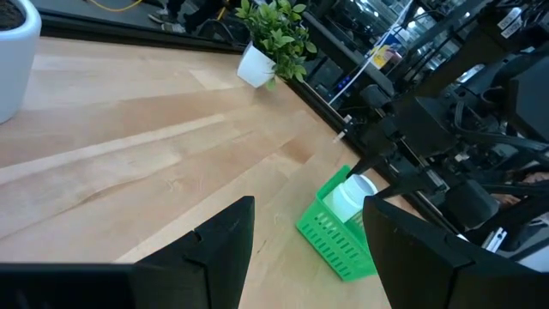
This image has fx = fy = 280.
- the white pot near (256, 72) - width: 7 cm
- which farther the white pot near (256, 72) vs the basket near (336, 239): the white pot
